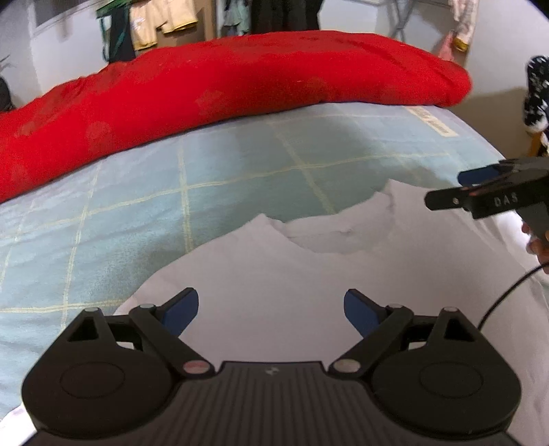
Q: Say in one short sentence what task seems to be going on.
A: A piece of white fabric is being spread out or folded using grippers.
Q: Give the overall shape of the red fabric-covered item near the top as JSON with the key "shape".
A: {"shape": "long curved band"}
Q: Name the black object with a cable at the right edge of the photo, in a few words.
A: a hand-held gripper device
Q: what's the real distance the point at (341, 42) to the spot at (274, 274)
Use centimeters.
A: about 59.9 centimetres
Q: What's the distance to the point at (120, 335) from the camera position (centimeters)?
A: about 8.0 centimetres
